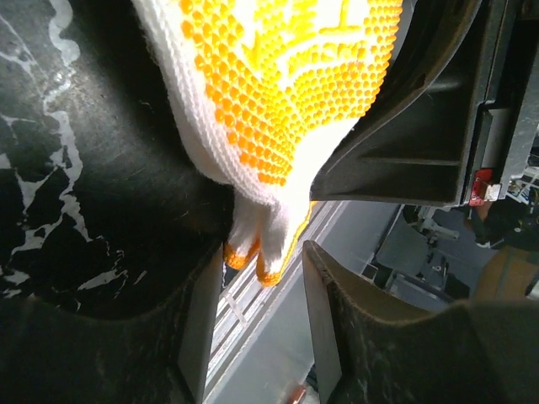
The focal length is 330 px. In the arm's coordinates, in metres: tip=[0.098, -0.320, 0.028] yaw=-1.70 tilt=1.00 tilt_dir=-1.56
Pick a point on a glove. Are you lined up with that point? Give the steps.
Glove: at (270, 80)
Going straight down, the gripper lands at: (260, 245)
Offset right in the image ≈ 0.006 m
Offset up in the image ≈ 0.074 m
Image right, in the arm's axes = (cos(yaw), sin(yaw)) = (cos(-1.70), sin(-1.70)) = (-0.129, -0.992)
Image up, in the arm's axes = (-sin(yaw), cos(yaw)) = (0.992, -0.129)
Move = offset right * image right + offset up * image up = 0.006 * (-0.129, -0.992) + 0.074 * (0.992, -0.129) = (0.073, -0.015) m
Goal = tip + move = (0.098, -0.320) + (0.073, -0.015) = (0.171, -0.335) m
Length of the move = sqrt(0.073^2 + (-0.015)^2) = 0.075 m
Lined up (within 0.02 m)? 0.075 >= 0.02, so no
